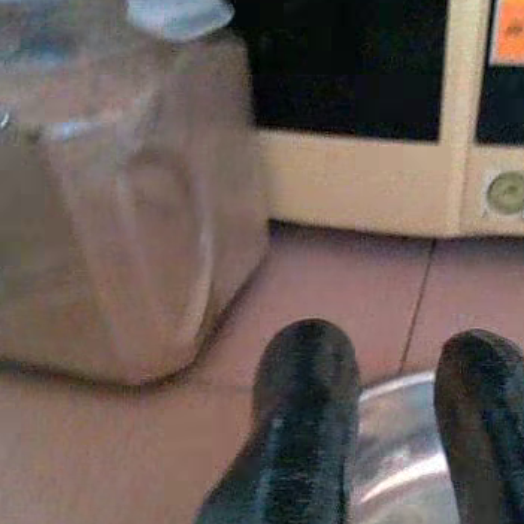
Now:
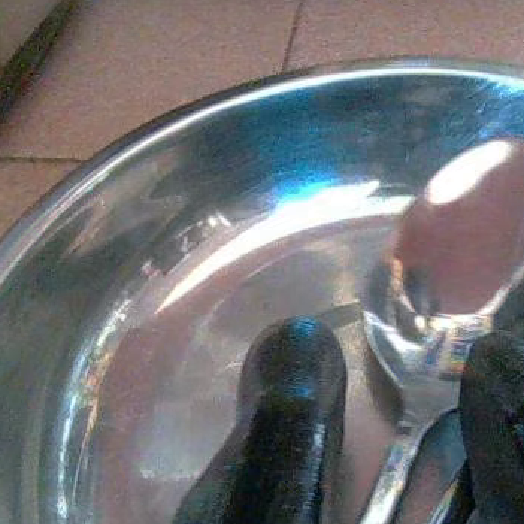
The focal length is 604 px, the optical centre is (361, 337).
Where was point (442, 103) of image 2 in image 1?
out of view
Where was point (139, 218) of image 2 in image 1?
hidden
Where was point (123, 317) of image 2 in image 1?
hidden
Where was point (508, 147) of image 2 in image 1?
out of view
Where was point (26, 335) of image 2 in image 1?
out of view
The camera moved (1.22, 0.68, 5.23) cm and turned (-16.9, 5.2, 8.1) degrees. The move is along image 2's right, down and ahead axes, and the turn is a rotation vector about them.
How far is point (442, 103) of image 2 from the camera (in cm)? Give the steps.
Same point in image 1: out of view, so can't triangulate
Depth by eye ≈ 14.8 cm
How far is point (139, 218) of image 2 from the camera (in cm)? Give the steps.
Same point in image 1: hidden, so can't triangulate
Depth by eye ≈ 14.0 cm
